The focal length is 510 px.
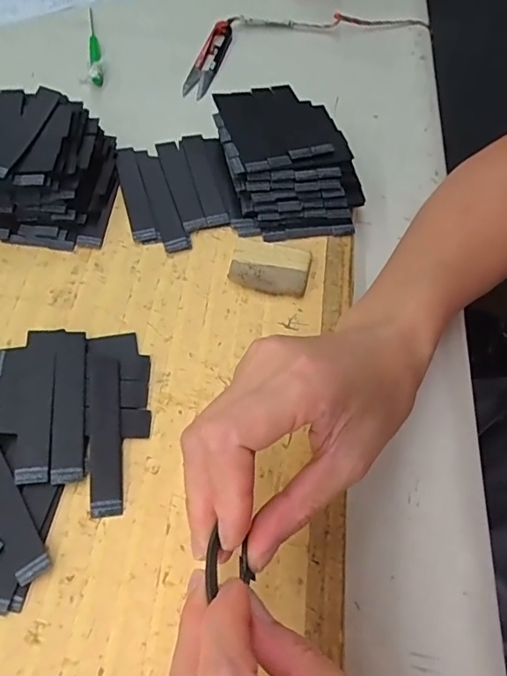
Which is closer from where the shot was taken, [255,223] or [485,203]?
[485,203]

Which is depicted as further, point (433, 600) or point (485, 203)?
point (485, 203)

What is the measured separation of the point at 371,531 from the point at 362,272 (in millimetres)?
175

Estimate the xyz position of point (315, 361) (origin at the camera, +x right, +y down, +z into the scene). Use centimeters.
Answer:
(2.5, 0.9, 20.0)

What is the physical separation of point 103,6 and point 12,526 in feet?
1.683

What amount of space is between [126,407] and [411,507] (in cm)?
17.9

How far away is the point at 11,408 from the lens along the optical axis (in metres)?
0.289

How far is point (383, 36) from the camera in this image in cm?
52.3

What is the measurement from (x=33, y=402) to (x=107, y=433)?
0.046m

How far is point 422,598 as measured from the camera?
275 millimetres

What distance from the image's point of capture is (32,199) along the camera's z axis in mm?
354

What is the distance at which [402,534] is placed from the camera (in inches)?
11.38

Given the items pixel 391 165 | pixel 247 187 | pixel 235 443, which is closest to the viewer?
pixel 235 443

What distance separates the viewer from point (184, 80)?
1.547 feet

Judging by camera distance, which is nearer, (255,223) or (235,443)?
(235,443)

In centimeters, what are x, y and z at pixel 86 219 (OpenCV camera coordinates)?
(-12.1, -8.6, 36.5)

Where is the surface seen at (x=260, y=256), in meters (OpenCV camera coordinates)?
(0.005, -0.057, 0.354)

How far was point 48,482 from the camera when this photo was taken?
0.906ft

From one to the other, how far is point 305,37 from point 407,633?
0.528 metres

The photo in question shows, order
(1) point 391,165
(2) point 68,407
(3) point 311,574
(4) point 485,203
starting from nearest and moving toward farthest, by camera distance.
(3) point 311,574
(2) point 68,407
(4) point 485,203
(1) point 391,165

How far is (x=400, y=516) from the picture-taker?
0.294 meters

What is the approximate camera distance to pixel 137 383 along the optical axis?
12.24 inches

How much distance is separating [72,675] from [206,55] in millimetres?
500
